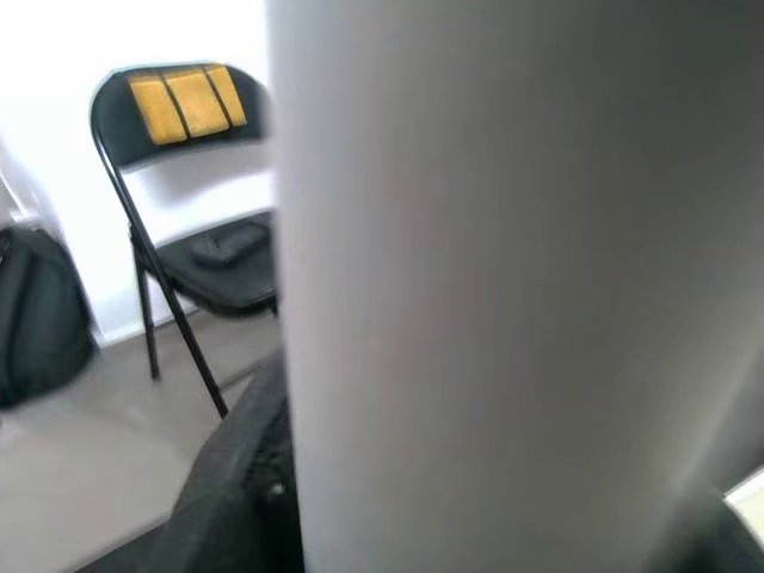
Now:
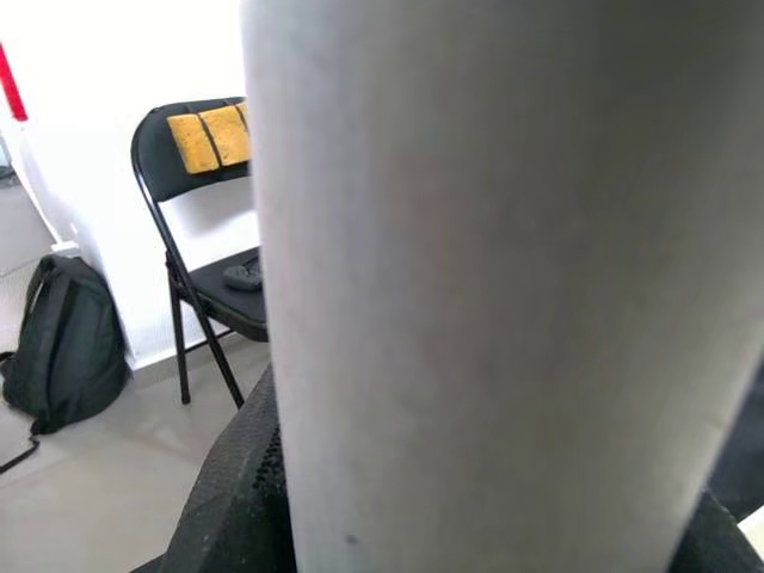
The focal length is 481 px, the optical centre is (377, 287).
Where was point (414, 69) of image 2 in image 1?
out of view
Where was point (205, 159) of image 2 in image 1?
[172, 129]
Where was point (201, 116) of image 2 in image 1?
[167, 83]
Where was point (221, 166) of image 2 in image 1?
[189, 138]
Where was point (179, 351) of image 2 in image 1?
[147, 327]
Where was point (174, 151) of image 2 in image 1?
[139, 119]
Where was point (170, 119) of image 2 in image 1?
[133, 86]
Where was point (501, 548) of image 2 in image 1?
out of view
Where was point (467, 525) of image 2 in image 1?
out of view
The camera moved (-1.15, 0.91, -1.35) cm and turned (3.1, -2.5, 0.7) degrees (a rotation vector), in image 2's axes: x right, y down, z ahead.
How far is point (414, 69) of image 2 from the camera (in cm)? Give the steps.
Match in image 1: out of view, so can't triangulate
Estimated depth ~ 3.8 cm
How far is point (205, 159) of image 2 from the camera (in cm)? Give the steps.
Match in image 1: (172, 129)
Lens distortion: small
Corrected for the turn = (172, 129) rotated by (-3.1, 2.5, -0.7) degrees = (198, 162)
Shift in x = 198 - 205 = -7 px, too small to triangulate
Estimated depth ~ 96.2 cm
